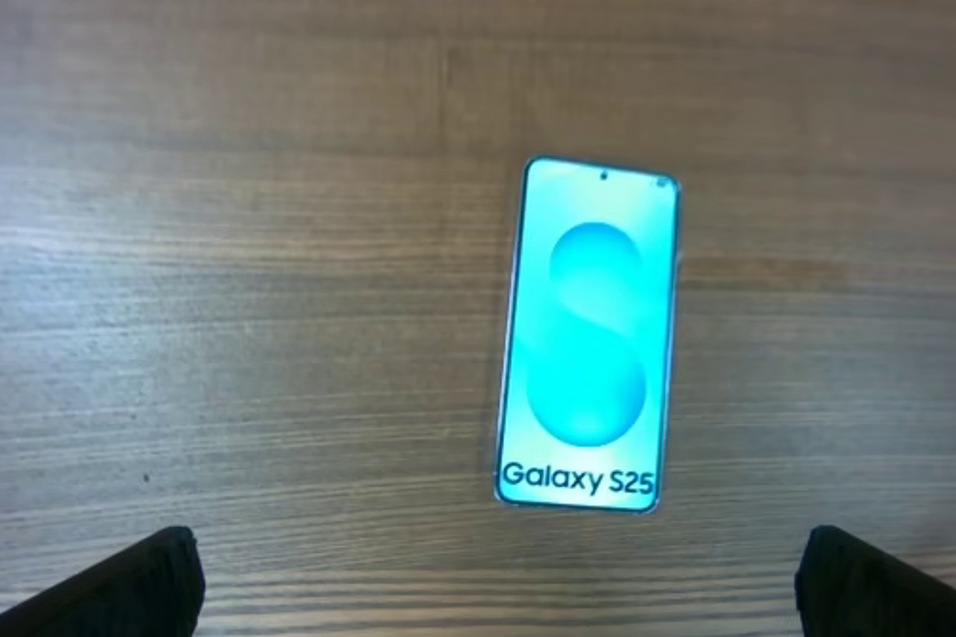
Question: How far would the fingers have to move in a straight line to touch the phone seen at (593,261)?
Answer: Something like 18.5 centimetres.

